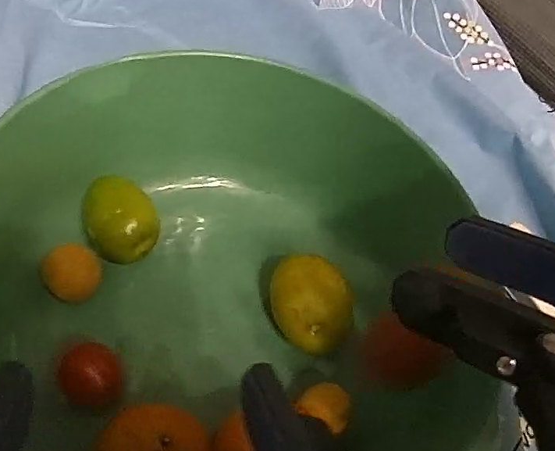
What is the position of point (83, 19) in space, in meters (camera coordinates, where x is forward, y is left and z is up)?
(0.342, 0.148, 0.171)

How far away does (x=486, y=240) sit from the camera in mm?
146

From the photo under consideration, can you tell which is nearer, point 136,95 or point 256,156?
point 136,95

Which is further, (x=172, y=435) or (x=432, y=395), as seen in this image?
(x=432, y=395)

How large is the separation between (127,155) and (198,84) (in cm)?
4.9

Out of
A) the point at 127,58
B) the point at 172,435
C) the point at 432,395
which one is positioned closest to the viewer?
the point at 172,435

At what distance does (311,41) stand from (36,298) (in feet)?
1.102

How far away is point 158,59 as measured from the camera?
205mm

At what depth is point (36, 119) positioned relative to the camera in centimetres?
17.1

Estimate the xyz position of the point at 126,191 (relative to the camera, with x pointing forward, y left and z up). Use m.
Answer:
(0.213, 0.069, 0.016)

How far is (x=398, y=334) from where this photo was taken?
0.603ft

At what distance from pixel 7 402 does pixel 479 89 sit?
0.482 m

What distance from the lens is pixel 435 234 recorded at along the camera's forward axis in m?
0.210

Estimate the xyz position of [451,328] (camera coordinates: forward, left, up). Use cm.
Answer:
(11.7, -4.6, -2.5)

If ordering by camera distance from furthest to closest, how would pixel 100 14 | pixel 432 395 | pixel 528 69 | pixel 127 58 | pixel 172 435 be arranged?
pixel 528 69, pixel 100 14, pixel 127 58, pixel 432 395, pixel 172 435

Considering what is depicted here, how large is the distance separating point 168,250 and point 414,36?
15.72 inches

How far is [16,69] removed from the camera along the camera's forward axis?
0.262m

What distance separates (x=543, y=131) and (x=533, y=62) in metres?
0.182

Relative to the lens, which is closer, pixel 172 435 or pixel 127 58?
pixel 172 435

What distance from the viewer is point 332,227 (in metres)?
0.252

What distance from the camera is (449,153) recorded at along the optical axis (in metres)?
0.378

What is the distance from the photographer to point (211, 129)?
0.236 m

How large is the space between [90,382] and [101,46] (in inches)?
10.64
